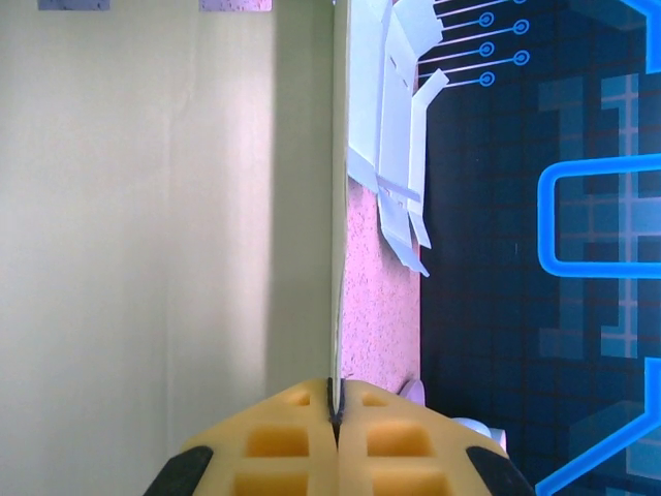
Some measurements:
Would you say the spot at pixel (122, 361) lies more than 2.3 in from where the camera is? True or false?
True.

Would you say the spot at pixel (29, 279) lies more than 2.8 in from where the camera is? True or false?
True.

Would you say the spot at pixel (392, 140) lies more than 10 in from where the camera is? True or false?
True.

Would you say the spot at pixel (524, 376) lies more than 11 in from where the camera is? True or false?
True.

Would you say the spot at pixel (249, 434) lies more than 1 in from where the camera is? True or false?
True.

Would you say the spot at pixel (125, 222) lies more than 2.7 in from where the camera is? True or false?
True.

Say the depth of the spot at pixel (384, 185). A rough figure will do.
15 in.

